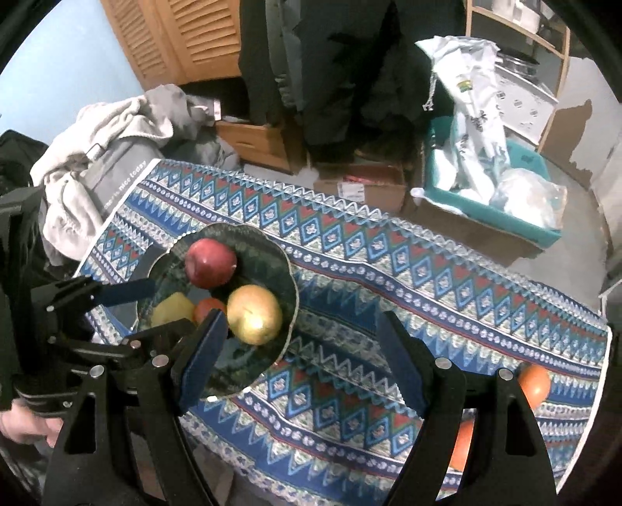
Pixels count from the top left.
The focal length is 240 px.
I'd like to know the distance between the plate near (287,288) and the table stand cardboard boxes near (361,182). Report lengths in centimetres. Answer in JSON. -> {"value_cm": 50}
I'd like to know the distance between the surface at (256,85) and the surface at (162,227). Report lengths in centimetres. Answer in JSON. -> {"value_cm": 41}
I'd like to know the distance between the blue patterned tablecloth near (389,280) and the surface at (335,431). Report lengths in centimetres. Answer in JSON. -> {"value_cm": 19}
